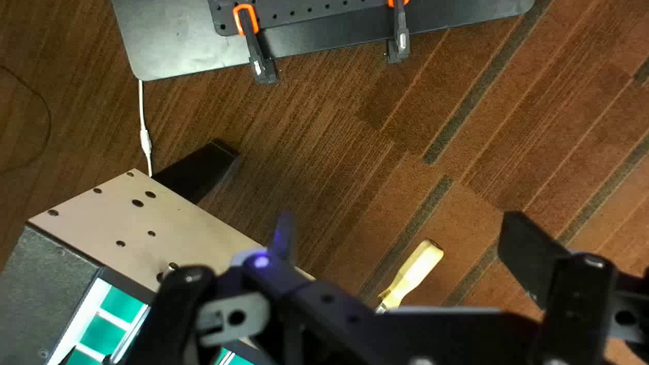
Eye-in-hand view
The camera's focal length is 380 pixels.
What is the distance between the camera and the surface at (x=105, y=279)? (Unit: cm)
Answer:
53.9 cm
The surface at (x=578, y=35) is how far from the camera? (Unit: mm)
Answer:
1107 mm
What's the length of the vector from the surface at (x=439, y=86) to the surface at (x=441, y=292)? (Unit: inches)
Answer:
29.0 in
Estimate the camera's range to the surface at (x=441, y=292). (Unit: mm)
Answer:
1391 mm
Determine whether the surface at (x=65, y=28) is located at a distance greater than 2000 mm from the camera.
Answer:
no
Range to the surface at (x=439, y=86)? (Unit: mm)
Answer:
1193 mm
